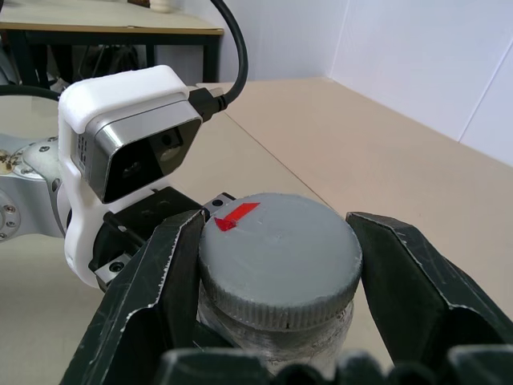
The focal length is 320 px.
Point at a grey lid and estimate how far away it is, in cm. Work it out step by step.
Position in the image: (277, 257)
Opposite edges: (199, 261), (361, 261)
Apparent size = 361 − 199 = 162 px
Physical size ≈ 4.4 cm
Distance from the camera = focal length × physical size ÷ apparent size = 320 × 4.4 ÷ 162 = 8.7 cm
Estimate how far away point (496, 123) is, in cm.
55.5
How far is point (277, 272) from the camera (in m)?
0.084
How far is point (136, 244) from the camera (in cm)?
13.8
